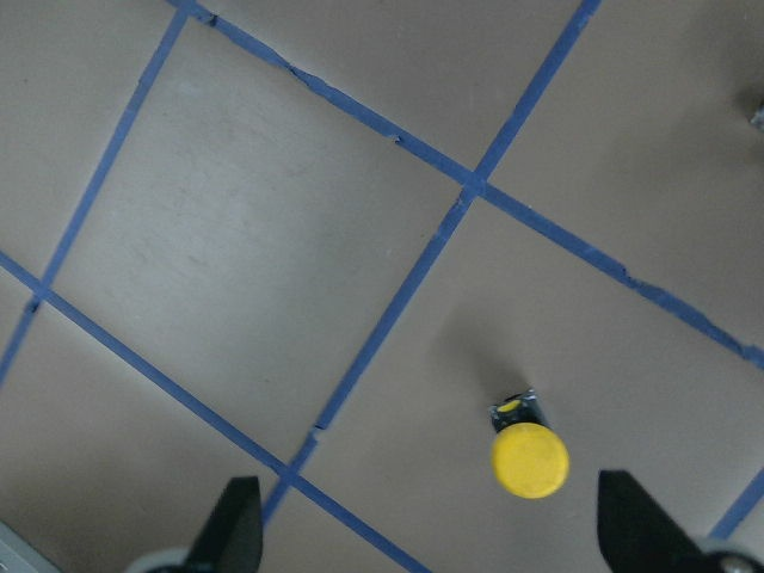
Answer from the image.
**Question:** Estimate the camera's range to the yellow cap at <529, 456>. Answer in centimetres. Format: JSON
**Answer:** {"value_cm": 28.0}

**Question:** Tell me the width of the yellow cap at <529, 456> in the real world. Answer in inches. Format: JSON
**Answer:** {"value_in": 1.5}

